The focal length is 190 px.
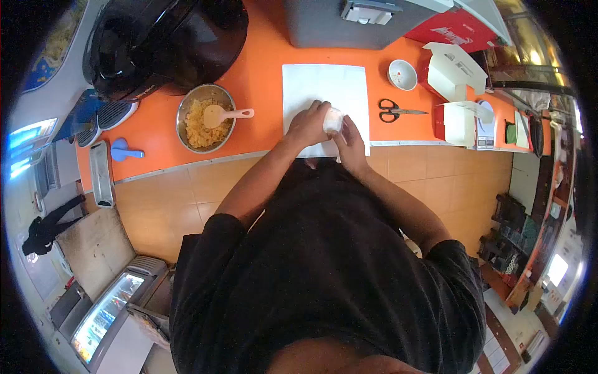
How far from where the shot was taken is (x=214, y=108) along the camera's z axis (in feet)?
1.557

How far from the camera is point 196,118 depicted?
1.589 ft

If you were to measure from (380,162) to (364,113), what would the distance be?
3.249ft

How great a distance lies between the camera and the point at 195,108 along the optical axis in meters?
0.472

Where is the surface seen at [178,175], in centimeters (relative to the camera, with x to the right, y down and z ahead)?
(-96.3, -12.8, 133.4)

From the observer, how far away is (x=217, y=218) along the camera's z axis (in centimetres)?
33.7

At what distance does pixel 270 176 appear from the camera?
1.269 ft

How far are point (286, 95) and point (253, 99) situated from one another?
0.128 meters

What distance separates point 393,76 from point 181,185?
61.46 inches

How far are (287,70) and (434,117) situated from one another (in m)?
0.511

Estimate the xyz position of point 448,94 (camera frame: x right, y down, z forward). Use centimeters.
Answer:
(47.6, -30.6, 40.0)

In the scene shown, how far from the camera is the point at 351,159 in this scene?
16.65 inches

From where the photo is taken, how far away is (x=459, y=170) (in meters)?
1.277

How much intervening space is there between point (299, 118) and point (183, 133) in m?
0.340

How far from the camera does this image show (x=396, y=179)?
4.489 ft

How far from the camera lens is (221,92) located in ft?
1.537

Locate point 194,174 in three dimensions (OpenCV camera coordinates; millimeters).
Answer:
(-786, -127, 1307)
